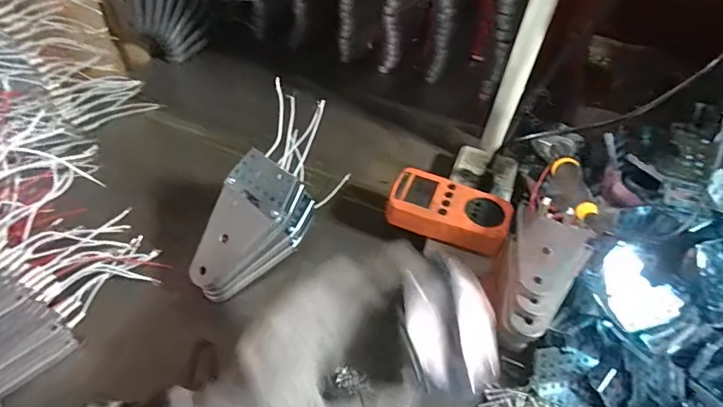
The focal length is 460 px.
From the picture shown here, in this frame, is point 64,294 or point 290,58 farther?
point 290,58

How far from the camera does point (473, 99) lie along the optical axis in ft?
2.781

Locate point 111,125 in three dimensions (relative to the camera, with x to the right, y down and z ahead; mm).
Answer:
(-346, -107, 631)

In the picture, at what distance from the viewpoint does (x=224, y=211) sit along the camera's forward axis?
0.437 metres

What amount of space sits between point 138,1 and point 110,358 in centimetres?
47.9

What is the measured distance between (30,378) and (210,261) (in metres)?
0.184

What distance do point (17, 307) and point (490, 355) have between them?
0.361 m

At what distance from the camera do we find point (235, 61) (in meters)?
0.773

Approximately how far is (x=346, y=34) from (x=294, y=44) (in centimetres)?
9.5

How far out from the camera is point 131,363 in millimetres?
419

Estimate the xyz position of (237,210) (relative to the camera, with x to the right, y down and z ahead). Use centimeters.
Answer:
(-11.7, 0.7, 43.3)

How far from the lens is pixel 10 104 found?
0.503 metres

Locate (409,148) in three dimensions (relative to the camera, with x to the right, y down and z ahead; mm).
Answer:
(68, -78, 654)

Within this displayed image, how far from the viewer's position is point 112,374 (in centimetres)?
41.3

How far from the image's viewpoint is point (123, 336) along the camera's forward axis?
427 mm

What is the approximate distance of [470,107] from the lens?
0.852 metres

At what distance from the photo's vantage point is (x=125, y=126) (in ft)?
2.055

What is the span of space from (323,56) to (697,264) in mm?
618

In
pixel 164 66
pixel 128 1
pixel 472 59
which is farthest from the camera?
pixel 472 59

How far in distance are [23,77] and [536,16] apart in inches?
22.01

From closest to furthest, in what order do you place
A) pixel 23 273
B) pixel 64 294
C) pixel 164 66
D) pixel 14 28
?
pixel 23 273
pixel 64 294
pixel 14 28
pixel 164 66

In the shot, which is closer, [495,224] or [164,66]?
[495,224]

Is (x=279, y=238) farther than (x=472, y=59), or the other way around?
(x=472, y=59)
